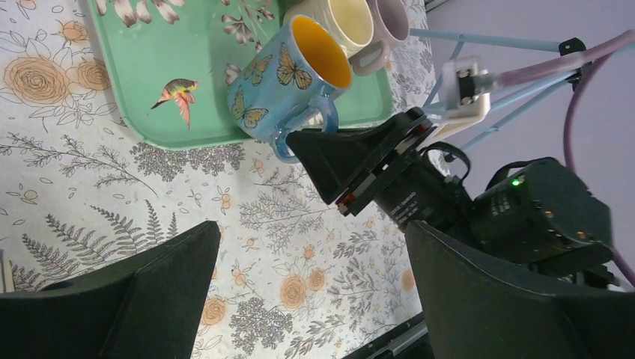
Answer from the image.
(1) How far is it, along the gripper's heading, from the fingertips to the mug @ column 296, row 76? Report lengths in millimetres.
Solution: I'd say 178 millimetres.
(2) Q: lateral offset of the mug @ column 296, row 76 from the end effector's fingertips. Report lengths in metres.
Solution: Probably 0.018 metres left.
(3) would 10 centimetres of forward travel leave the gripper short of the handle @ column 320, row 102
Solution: Yes.
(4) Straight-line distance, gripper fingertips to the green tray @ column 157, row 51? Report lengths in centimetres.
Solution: It measures 28.0 centimetres.
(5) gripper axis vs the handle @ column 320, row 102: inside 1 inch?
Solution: No.
